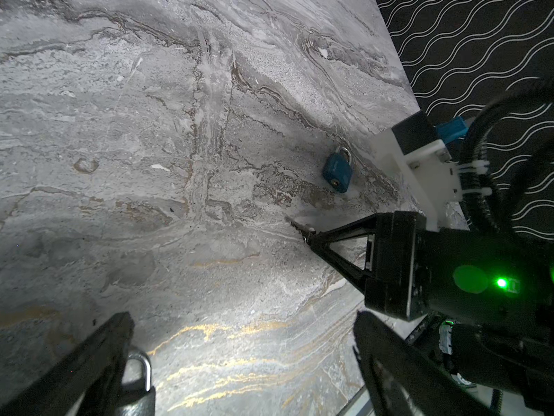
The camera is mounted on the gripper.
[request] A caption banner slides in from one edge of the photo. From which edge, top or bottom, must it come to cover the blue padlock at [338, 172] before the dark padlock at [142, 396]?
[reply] top
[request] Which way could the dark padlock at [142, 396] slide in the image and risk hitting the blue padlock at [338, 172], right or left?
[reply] right
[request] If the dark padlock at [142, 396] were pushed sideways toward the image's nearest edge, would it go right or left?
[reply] left
